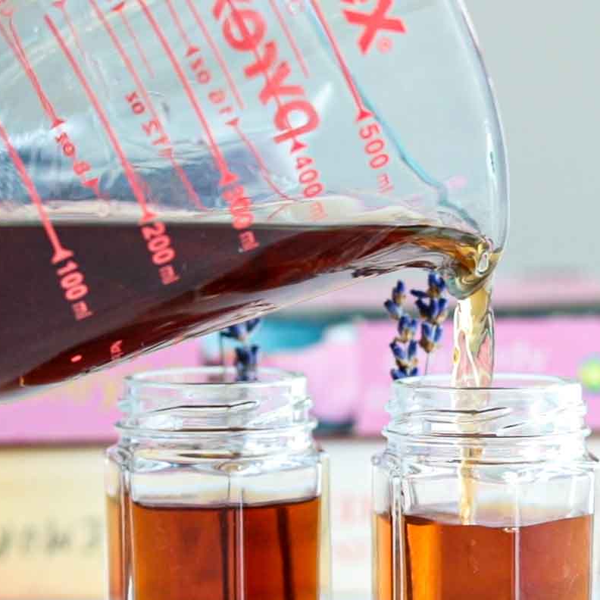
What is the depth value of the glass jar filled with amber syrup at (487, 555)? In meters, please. The glass jar filled with amber syrup at (487, 555) sits 0.489 m from the camera.
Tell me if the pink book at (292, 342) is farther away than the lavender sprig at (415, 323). Yep
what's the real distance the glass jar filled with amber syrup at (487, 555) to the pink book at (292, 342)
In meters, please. The distance of the glass jar filled with amber syrup at (487, 555) from the pink book at (292, 342) is about 0.140 m.
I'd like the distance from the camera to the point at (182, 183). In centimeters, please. Seen from the camera, the point at (182, 183) lies at a depth of 44.9 cm.
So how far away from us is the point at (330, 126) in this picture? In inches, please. The z-distance from the camera to the point at (330, 126) is 17.6 in.
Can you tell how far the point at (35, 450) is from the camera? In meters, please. Looking through the camera, the point at (35, 450) is about 0.612 m away.
